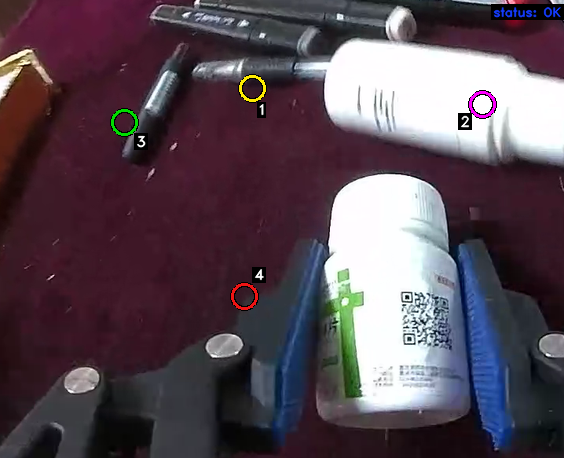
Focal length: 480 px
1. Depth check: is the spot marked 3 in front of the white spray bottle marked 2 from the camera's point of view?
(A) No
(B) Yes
(A) No
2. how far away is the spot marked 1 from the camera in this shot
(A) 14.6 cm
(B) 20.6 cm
(B) 20.6 cm
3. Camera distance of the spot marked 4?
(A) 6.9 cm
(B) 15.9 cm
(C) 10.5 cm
(B) 15.9 cm
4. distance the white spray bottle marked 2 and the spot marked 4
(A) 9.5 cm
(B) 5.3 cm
(A) 9.5 cm
